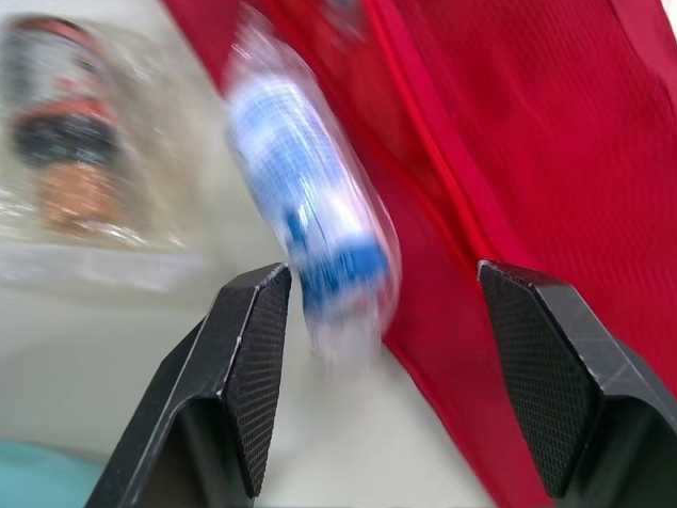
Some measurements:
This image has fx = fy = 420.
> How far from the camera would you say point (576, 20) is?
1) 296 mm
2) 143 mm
2
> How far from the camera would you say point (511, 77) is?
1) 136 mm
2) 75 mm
1
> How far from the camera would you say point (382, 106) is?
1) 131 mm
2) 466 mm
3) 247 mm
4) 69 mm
1
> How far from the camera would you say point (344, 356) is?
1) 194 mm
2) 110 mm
2
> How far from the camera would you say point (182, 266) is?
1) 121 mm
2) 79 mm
1
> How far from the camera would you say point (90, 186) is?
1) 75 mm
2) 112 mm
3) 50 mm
2
